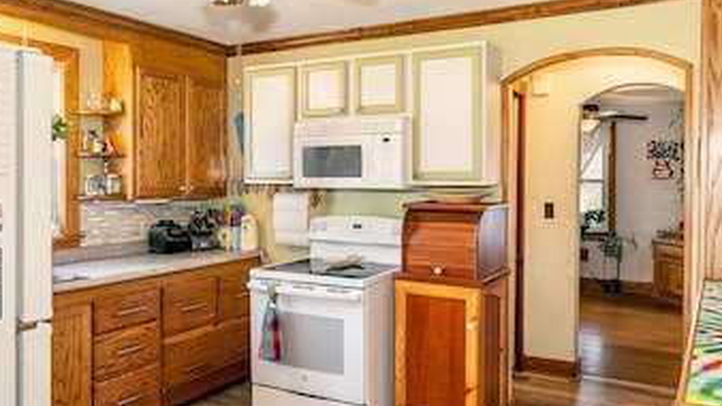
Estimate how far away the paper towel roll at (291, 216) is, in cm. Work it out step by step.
Opposite edges: (291, 191), (291, 246)
True size ~ 38.3 cm
Apparent size = 246 - 191 = 55 px
Focal length ~ 570 px
Distance from the camera = focal length * true size / apparent size = 570 * 38.3 / 55 = 396.9 cm
